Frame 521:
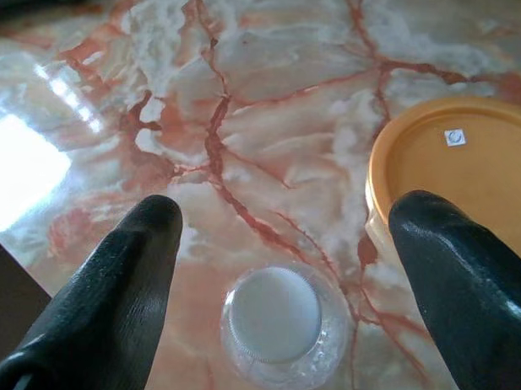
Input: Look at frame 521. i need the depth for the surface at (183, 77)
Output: approximately 13.7 in
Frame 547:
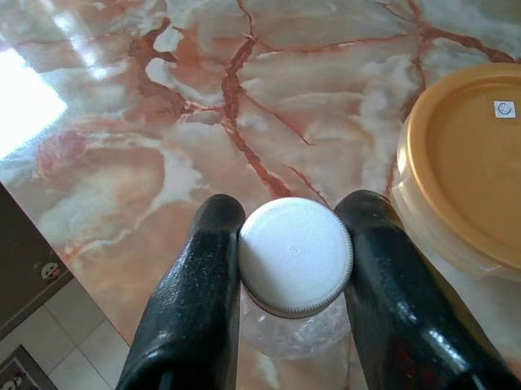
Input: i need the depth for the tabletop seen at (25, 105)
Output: approximately 10.8 in
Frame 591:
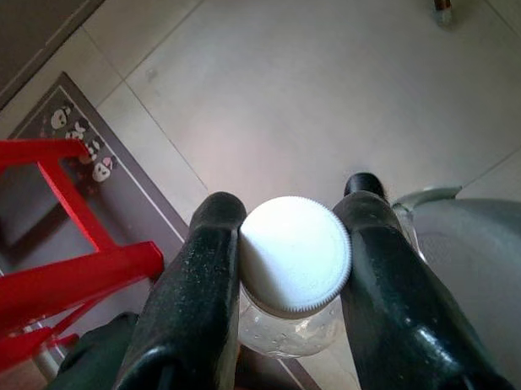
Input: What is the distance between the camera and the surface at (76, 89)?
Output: approximately 28.7 in
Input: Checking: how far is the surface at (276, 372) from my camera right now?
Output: approximately 27.2 in
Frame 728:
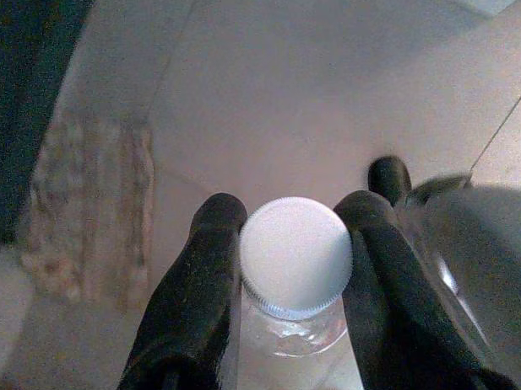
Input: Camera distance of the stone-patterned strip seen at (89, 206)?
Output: approximately 28.6 in
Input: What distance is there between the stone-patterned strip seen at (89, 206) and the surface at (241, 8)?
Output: approximately 19.5 in
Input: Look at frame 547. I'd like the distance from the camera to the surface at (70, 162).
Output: approximately 9.9 in
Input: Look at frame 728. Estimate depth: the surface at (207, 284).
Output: approximately 2.5 in
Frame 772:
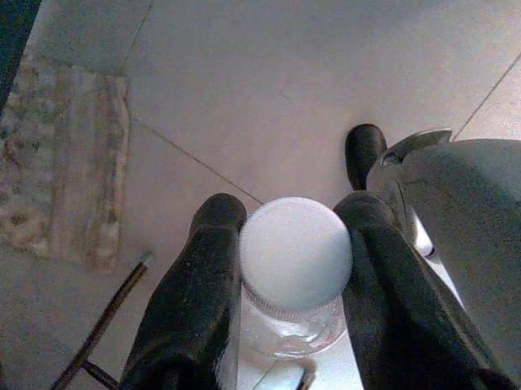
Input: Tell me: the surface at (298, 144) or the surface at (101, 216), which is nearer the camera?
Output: the surface at (298, 144)
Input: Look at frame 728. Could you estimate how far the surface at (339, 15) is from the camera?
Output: approximately 22.7 in
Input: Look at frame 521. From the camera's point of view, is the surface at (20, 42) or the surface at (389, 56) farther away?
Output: the surface at (20, 42)
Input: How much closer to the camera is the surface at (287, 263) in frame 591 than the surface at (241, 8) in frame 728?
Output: 20.7 in
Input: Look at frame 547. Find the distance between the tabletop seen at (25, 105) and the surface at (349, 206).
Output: approximately 11.4 in
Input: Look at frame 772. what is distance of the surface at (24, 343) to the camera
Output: approximately 33.5 in
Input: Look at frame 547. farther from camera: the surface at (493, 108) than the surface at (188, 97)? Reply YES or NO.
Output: NO
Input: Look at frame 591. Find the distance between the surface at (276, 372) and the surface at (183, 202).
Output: approximately 15.5 in
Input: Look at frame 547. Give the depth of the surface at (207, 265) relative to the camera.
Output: approximately 2.6 in
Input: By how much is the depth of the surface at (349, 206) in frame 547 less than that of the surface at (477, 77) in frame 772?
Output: 17.6 in
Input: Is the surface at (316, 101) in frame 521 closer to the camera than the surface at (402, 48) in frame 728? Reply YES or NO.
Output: YES
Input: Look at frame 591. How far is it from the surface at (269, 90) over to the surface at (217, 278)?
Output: approximately 24.6 in
